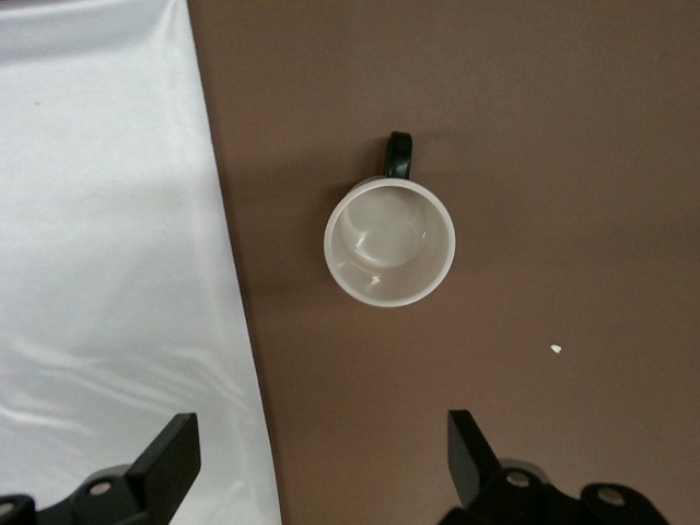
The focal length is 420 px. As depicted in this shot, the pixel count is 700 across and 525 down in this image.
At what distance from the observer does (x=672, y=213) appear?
37.8 centimetres

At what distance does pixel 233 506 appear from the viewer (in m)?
0.490

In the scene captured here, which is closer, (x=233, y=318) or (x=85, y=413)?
(x=233, y=318)

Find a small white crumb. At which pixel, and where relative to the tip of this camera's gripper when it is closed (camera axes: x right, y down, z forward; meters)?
(556, 349), offset (0.214, 0.025, 0.257)

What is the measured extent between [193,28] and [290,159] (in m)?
0.131

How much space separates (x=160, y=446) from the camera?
12.5 cm

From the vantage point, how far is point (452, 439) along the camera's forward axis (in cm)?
14.3

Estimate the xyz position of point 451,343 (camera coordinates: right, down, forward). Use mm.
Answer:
(98, 80, 423)

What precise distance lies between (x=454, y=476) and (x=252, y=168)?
312 millimetres

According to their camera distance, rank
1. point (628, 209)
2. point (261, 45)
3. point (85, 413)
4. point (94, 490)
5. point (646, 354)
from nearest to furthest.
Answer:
point (94, 490)
point (261, 45)
point (628, 209)
point (646, 354)
point (85, 413)

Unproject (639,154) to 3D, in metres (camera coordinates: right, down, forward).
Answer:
(0.249, -0.095, 0.365)

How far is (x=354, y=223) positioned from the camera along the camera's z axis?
15.21 inches

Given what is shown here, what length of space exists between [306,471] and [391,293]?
10.01 inches

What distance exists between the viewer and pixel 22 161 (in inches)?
15.09

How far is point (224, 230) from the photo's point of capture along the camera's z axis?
39.6cm

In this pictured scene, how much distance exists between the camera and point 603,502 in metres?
0.094

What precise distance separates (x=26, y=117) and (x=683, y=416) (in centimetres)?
69.8

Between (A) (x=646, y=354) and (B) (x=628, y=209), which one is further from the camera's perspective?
(A) (x=646, y=354)
